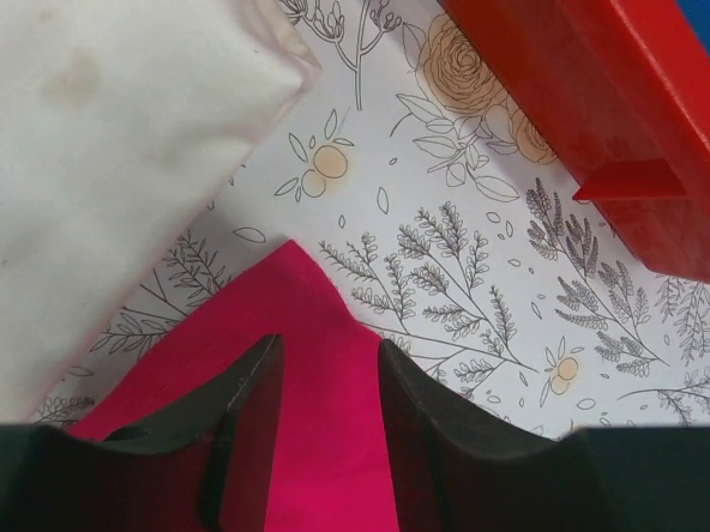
the cloth located at x=331, y=518 distance (gripper tips):
8 cm
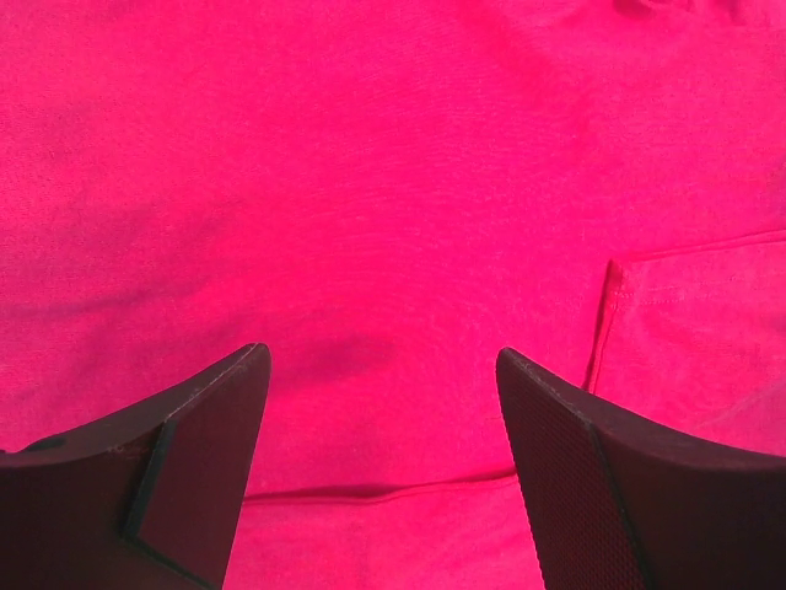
the cloth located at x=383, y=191 distance (gripper tips):
7 cm
